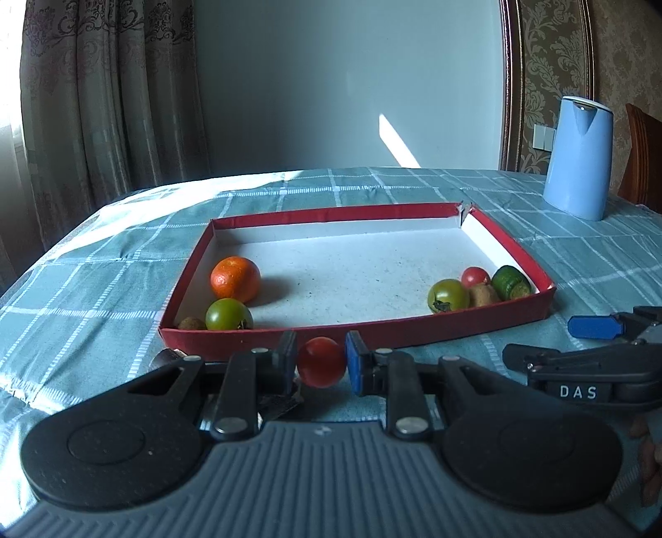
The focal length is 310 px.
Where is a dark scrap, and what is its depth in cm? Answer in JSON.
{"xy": [277, 404], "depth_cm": 15.2}
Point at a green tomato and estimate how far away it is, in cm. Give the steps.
Location: (228, 315)
Endpoints: (205, 315), (251, 313)
Span in the image = sqrt((251 - 205)**2 + (315 - 313)**2) = 46 px
True span ~ 3.2 cm
Depth = focal length * true span / span in the image = 310 * 3.2 / 46 = 21.6 cm
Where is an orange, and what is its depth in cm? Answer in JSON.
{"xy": [235, 279], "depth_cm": 24.2}
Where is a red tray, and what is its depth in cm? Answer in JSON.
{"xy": [372, 333], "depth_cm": 19.2}
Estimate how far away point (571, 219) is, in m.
0.42
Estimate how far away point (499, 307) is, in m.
0.20
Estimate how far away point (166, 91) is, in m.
0.95
